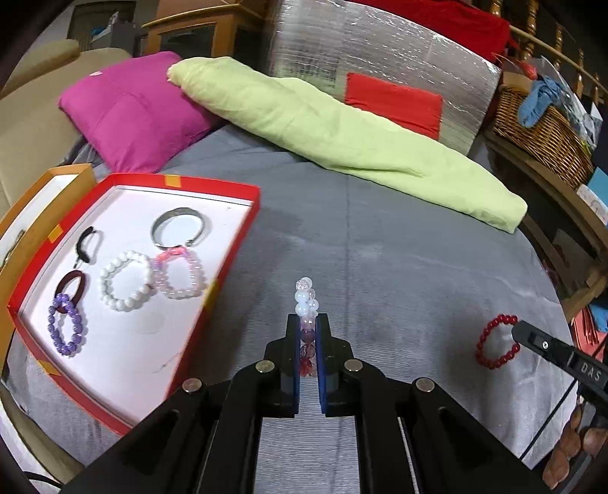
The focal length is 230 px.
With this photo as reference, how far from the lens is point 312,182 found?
36.1 centimetres

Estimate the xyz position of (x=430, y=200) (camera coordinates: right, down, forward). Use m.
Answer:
(0.259, -0.124, 0.413)

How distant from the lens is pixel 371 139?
1.324 feet

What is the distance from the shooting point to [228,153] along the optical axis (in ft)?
1.25

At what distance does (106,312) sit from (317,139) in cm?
40.0

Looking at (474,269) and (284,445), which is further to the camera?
(474,269)

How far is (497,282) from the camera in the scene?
285mm

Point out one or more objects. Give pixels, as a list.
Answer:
- purple bracelet (67, 326)
- white bracelet (125, 281)
- red tray (231, 243)
- pale beaded bracelet (306, 298)

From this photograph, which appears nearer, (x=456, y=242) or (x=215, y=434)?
(x=215, y=434)

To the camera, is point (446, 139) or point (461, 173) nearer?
point (461, 173)

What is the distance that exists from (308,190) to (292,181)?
3.1cm

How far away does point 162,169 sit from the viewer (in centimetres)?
33.1

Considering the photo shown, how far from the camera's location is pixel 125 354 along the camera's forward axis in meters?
0.14

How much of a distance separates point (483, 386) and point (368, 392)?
0.699 ft

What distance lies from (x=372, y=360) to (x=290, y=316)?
103 mm

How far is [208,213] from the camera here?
0.25m

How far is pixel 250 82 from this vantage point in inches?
12.95

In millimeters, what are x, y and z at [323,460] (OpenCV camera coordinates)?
(14, 141, 120)
